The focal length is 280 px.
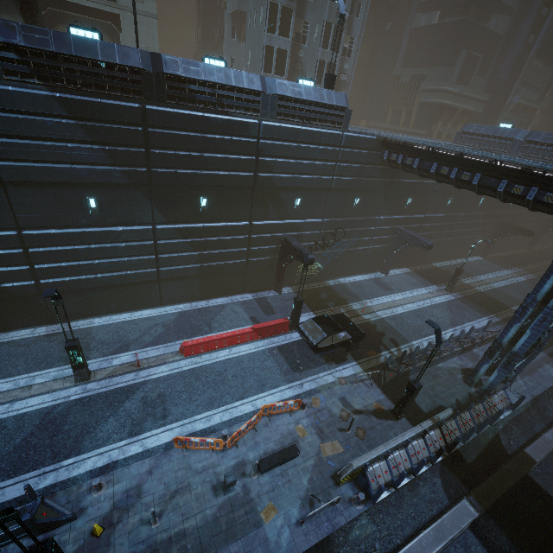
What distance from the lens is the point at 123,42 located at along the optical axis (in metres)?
25.3

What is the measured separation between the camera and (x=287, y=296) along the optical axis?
72.7 ft

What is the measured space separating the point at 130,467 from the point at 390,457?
1059 cm

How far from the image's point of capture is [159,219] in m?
16.0

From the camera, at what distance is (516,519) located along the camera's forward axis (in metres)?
12.0

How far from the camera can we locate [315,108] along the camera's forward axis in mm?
17000

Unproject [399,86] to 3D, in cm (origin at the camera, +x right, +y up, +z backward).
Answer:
(1862, 2868, -4181)

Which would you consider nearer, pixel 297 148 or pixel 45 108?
pixel 45 108

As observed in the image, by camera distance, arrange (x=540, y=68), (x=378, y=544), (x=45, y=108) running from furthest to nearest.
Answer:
(x=540, y=68) → (x=45, y=108) → (x=378, y=544)

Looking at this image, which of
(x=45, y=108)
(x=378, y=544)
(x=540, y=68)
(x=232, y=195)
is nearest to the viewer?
(x=378, y=544)

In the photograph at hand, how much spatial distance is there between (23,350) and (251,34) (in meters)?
32.1

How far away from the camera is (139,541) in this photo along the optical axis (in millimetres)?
9055

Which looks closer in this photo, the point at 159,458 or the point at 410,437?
the point at 159,458

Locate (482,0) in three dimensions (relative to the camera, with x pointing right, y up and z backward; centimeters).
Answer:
(2532, 3392, -3397)

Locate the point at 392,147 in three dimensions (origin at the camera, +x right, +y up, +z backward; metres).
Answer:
(8.01, 8.91, -19.06)

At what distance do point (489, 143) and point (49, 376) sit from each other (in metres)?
38.2

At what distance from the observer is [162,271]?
17562mm

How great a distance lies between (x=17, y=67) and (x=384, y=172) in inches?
843

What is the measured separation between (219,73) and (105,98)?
5643 mm

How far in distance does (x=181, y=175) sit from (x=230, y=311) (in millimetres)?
9371

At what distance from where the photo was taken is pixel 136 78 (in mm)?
12609

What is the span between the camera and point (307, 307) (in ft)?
70.0

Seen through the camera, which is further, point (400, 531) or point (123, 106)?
point (123, 106)
